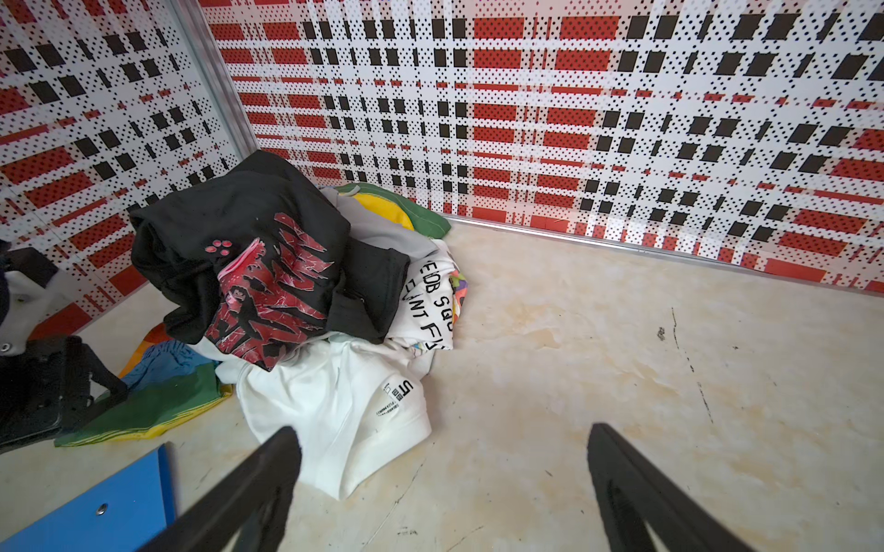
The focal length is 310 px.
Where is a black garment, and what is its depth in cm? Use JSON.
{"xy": [305, 282], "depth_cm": 27.5}
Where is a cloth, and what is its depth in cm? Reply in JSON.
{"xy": [158, 407], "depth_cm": 32.1}
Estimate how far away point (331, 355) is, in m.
0.29
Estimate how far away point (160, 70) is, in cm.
52.1
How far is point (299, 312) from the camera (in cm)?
27.0
